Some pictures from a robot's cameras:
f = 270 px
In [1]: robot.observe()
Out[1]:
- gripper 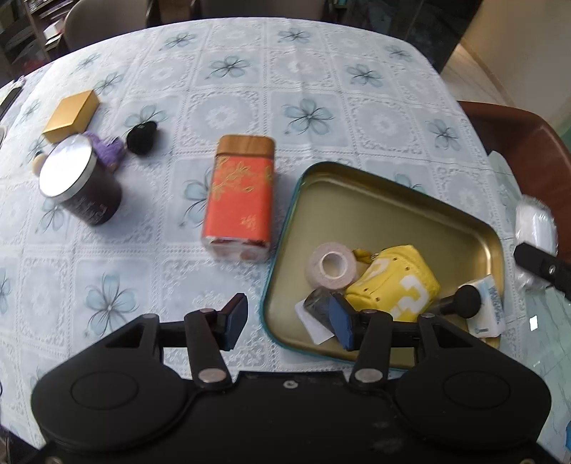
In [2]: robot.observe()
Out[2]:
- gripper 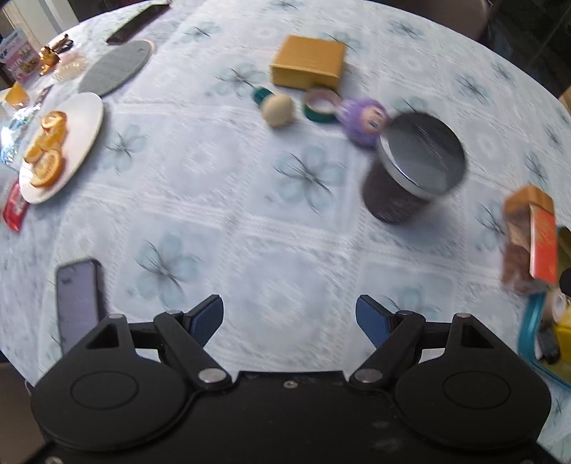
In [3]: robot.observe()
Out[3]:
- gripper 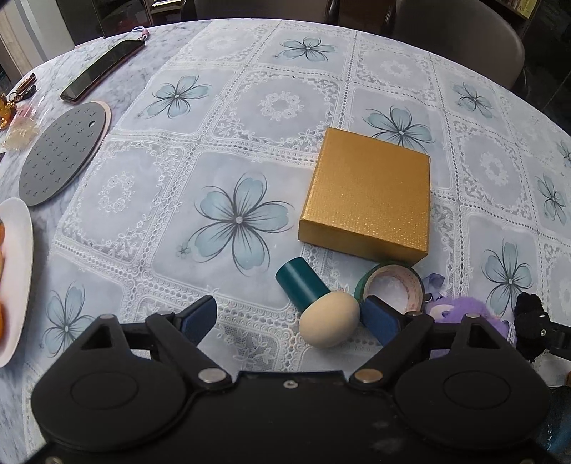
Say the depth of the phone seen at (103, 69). Roughly 0.277m from the viewpoint.
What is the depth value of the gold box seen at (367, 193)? It's roughly 0.167m from the lens.
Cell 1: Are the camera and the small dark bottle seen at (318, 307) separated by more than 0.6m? No.
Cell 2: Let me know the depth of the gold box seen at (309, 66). Maybe 0.279m.
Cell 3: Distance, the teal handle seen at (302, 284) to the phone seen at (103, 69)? I get 0.436m.
